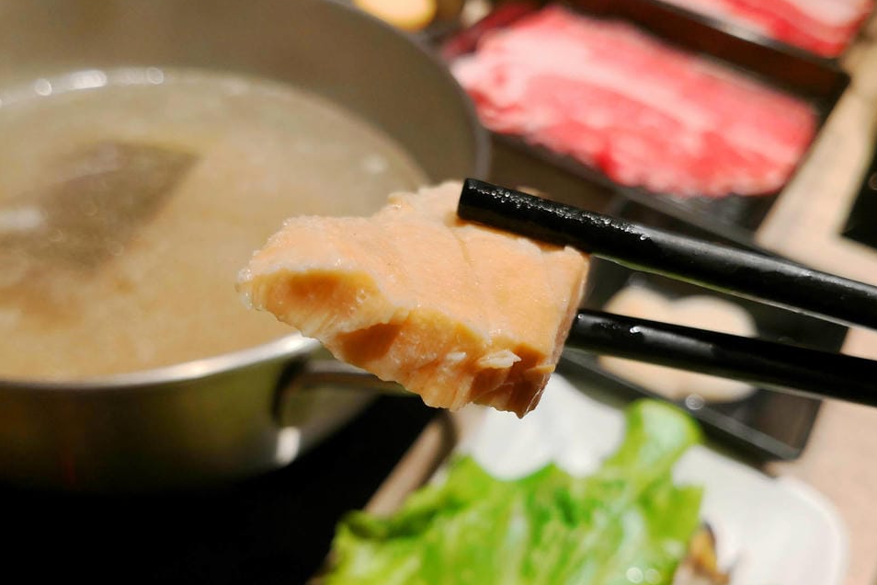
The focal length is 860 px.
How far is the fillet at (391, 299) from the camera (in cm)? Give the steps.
Edge pixels: (285, 223), (558, 363)
Physical size ≈ 5.3 cm
Size in pixels = sqrt((558 - 285)^2 + (363 - 223)^2) = 307 px
Depth = focal length * physical size / size in pixels = 860 * 5.3 / 307 = 14.8 cm
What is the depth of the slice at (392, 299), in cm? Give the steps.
Edge pixels: (279, 229), (556, 368)
Physical size ≈ 5.4 cm
Size in pixels = sqrt((556 - 279)^2 + (368 - 229)^2) = 310 px
Depth = focal length * physical size / size in pixels = 860 * 5.4 / 310 = 15.0 cm
